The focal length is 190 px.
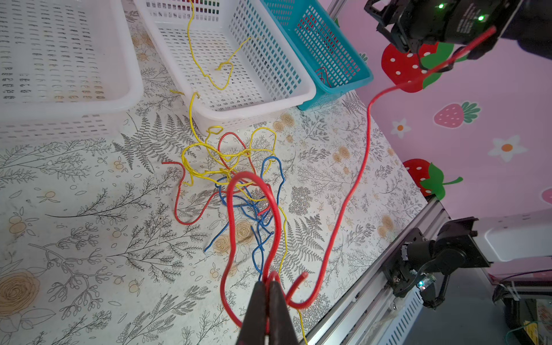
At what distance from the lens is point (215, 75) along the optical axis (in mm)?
430

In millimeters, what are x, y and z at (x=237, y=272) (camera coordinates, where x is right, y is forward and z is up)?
(-48, 301, -132)

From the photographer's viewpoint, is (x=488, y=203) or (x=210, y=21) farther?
(x=488, y=203)

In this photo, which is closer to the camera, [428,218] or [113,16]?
[113,16]

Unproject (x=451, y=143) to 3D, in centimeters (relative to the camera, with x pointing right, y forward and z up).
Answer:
(55.4, 58.2, 10.6)

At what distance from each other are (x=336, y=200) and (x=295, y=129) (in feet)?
0.622

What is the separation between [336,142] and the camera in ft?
1.748

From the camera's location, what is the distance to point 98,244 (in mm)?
244

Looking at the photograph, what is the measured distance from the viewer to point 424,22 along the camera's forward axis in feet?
0.997

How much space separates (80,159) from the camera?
27.0 cm

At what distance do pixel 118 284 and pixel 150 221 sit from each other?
7.7 cm

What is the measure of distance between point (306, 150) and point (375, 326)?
14.22 inches

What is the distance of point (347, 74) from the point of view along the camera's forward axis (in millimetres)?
588

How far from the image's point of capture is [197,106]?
0.845 ft

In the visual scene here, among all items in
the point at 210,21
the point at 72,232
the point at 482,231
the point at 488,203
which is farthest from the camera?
the point at 488,203

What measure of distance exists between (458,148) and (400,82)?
0.258 metres

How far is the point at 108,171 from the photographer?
279 millimetres

